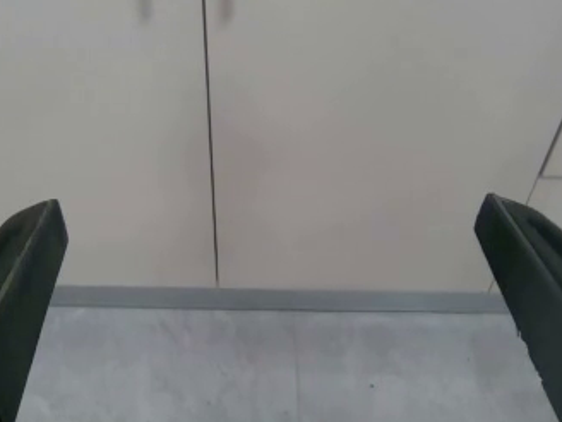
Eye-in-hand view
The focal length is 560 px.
**What's the additional depth of pixel (396, 417) compared with pixel (281, 79) (centimeters)? Leave out the unit.**
21.3

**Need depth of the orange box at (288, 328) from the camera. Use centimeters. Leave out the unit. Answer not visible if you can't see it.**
not visible

**What distance separates pixel (424, 59) from the camera (centimeters)? Leave out the unit.**
61.3

**Measured from the camera, is the grey floor at (269, 414) farther than pixel (67, 179)? Answer not visible if you can't see it.**
yes

**Point to the double cupboard doors, then give the depth in centimeters. Answer not visible if you can't see it.**
(199, 114), 65.4 cm

